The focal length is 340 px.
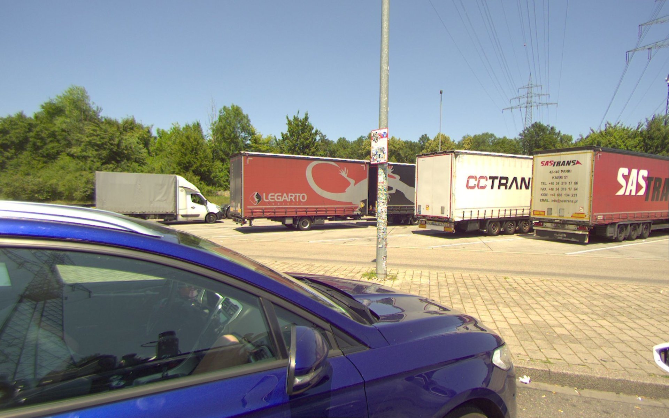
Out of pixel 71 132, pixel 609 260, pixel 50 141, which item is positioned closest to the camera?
pixel 609 260

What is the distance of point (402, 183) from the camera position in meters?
22.7

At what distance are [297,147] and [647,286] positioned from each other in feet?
142

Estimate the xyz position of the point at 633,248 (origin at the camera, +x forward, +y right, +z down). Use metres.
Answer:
(13.09, 11.33, 1.35)

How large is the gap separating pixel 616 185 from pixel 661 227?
932 centimetres

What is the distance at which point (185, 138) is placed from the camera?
37232mm

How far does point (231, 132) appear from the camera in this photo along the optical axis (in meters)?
40.1

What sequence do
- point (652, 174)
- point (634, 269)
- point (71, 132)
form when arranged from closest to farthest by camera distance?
point (634, 269) < point (652, 174) < point (71, 132)

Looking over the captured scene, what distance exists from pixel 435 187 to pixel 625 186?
8663mm

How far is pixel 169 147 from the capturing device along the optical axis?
40.6m

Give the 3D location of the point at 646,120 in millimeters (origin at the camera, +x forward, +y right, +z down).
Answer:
(35603, 32115, -9051)

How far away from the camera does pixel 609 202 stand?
15.2 meters

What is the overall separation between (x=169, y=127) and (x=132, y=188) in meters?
26.0

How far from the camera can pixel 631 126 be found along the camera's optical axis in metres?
37.1

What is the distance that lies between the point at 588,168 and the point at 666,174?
323 inches

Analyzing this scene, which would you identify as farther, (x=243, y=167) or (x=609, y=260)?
(x=243, y=167)

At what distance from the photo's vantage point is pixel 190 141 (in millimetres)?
36851

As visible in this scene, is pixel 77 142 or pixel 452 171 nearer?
pixel 452 171

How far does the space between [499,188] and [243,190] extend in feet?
42.8

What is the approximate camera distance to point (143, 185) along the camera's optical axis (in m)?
21.3

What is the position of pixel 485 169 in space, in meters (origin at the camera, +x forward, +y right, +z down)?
(16.94, 7.31, -1.99)

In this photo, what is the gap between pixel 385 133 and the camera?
6.47 m
